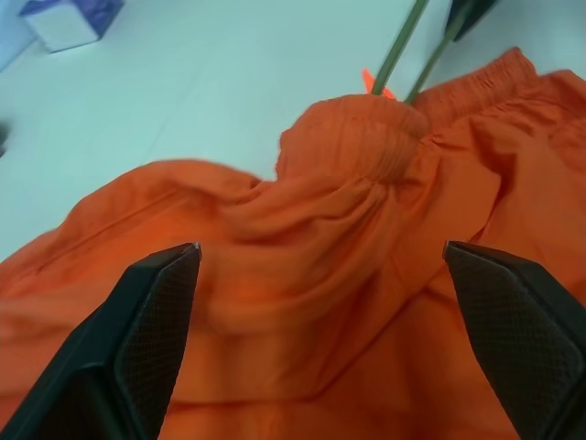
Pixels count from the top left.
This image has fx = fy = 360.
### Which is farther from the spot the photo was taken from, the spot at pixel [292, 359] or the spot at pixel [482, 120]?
the spot at pixel [482, 120]

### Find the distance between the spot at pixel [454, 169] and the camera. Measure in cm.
18.9 centimeters

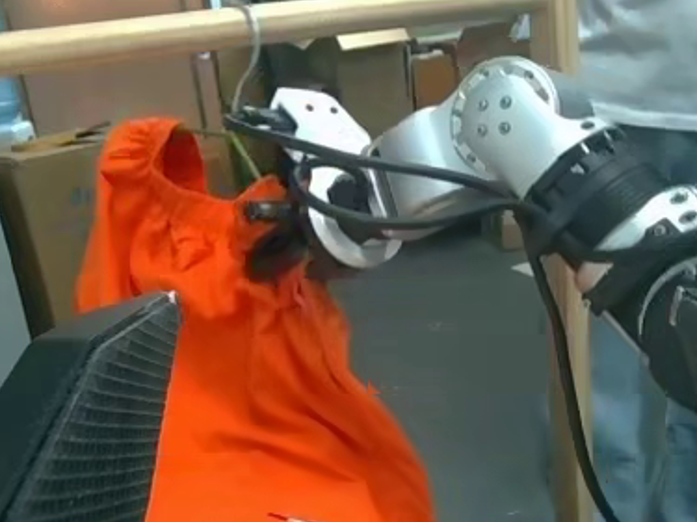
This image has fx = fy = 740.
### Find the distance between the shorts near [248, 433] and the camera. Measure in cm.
44.5 centimeters

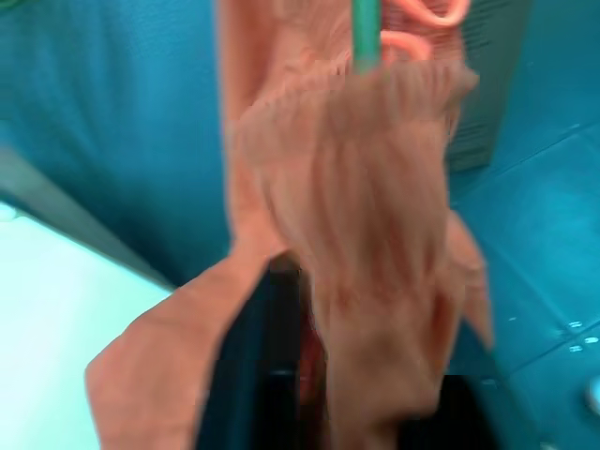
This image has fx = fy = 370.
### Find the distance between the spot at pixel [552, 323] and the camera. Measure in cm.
82.6 centimeters

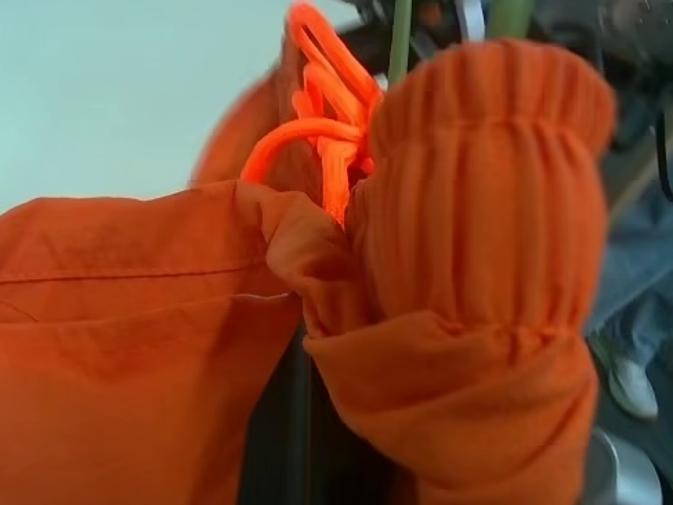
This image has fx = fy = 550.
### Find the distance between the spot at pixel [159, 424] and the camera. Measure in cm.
9.6 centimeters

